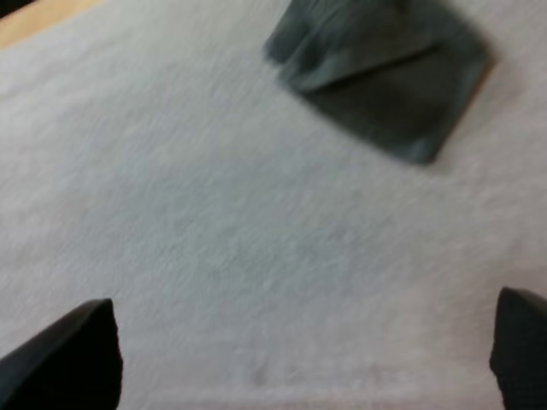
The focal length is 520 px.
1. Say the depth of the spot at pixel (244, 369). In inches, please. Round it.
14 inches
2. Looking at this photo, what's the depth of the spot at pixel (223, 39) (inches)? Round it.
19 inches
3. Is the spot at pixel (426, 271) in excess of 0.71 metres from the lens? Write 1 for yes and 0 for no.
0
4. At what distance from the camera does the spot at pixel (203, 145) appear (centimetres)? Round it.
44 centimetres
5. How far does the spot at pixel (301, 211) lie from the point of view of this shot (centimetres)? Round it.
38 centimetres
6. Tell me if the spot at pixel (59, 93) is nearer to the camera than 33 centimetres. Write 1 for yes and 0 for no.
0
